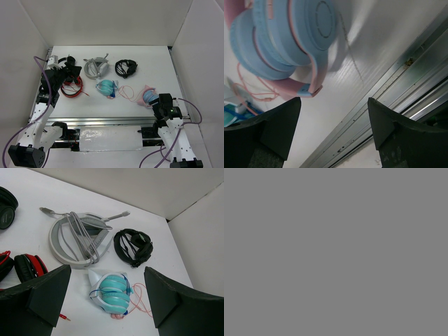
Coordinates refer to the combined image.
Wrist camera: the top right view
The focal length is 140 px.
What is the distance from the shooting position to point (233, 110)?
32.5cm

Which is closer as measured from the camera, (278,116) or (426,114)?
(278,116)

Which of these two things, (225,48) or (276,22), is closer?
(276,22)

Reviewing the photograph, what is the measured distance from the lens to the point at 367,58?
173 mm

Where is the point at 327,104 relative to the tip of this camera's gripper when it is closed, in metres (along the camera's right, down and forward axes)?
(-0.015, 0.019, 0.093)

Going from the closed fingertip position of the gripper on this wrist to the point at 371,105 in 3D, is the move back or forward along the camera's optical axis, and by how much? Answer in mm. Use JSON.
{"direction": "back", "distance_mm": 18}

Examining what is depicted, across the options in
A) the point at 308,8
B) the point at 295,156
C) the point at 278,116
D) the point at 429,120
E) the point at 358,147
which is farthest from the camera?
the point at 295,156

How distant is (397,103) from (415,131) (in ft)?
0.48

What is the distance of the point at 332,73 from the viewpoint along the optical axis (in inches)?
8.09

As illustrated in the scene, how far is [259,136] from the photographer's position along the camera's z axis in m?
0.07

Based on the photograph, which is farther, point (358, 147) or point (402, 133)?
point (358, 147)

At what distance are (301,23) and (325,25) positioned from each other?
31 millimetres

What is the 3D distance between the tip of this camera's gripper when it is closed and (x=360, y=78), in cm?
6.1

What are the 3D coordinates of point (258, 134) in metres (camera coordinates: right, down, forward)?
(-0.043, 0.028, 0.073)

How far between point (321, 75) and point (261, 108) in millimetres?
267

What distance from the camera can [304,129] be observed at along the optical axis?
1.023 feet

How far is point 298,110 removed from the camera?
0.465 ft

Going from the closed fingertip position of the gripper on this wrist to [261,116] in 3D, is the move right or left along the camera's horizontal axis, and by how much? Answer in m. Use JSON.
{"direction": "left", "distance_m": 0.047}

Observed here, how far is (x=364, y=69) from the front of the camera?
0.596 ft

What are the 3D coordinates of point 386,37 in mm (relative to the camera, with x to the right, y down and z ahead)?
(53, -50, 153)

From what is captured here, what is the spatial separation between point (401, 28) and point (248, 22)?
0.16 m

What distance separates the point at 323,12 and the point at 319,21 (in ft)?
0.04

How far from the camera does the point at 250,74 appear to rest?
0.29 m

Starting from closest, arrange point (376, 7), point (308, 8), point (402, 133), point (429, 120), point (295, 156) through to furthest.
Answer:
point (402, 133) < point (308, 8) < point (376, 7) < point (429, 120) < point (295, 156)

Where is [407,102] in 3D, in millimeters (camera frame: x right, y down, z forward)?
(96, 28, 191)

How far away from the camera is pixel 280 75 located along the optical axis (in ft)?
0.57

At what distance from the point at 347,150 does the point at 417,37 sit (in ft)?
0.83
